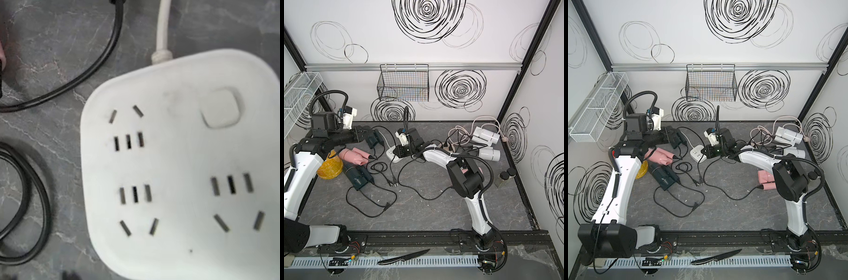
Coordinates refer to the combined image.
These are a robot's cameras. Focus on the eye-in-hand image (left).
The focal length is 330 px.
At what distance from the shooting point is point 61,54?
0.236 m

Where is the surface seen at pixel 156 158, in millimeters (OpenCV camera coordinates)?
(6, 8, 173)

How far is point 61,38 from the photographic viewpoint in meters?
0.239

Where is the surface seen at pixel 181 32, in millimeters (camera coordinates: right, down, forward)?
(23, -62, 215)

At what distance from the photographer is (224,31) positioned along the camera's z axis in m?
0.208

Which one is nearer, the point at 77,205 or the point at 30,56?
the point at 77,205

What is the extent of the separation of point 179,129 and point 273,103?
1.54 inches

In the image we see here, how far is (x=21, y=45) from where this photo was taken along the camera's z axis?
24.9 centimetres

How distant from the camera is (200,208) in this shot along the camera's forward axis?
164 mm

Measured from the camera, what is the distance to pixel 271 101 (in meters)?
0.165

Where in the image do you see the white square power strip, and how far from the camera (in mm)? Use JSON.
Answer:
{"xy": [200, 165], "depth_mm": 168}

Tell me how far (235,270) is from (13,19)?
22.4cm

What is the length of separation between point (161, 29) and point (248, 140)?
0.253 ft

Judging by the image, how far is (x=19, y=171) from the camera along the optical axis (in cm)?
22.1

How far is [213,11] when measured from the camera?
0.212 meters

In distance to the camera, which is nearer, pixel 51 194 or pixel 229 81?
pixel 229 81

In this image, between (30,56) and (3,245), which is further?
(30,56)

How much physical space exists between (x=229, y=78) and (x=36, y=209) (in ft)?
0.454
